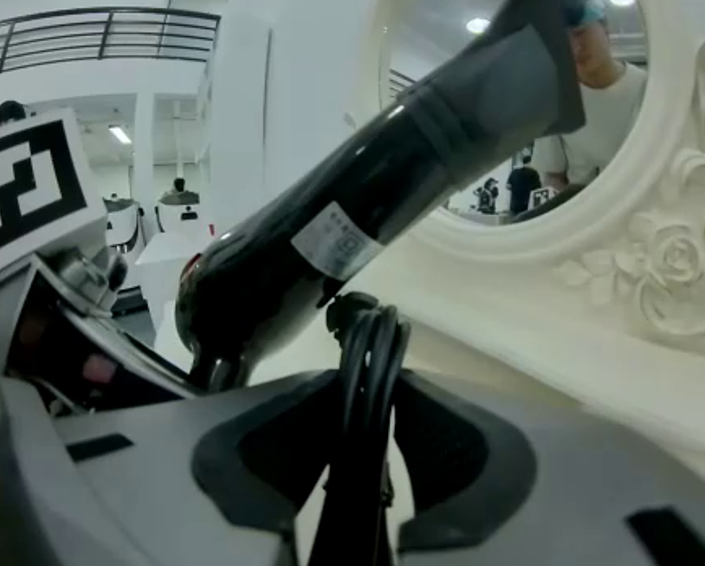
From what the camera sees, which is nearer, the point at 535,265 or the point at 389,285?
the point at 535,265

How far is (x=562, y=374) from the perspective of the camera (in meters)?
0.158

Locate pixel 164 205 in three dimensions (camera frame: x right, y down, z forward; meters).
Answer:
(-1.643, -0.609, 1.791)

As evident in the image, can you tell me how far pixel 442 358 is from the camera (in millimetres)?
348

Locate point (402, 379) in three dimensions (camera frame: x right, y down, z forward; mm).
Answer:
(20, 40, 97)

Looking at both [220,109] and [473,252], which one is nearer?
[473,252]

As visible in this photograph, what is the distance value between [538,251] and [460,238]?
0.106m

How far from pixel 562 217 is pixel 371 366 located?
0.862 ft

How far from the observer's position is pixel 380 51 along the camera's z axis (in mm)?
357

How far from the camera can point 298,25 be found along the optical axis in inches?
23.42

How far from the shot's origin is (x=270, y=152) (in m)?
0.945

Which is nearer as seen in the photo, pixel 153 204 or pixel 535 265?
pixel 535 265

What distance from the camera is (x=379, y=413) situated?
9.7 cm

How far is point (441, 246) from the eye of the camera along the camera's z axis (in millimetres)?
349

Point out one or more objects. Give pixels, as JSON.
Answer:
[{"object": "black cord", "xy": [363, 373]}, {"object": "hair dryer", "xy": [337, 223]}]

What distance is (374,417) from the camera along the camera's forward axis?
0.097 m

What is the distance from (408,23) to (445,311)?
0.530 meters

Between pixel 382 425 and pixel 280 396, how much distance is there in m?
0.046
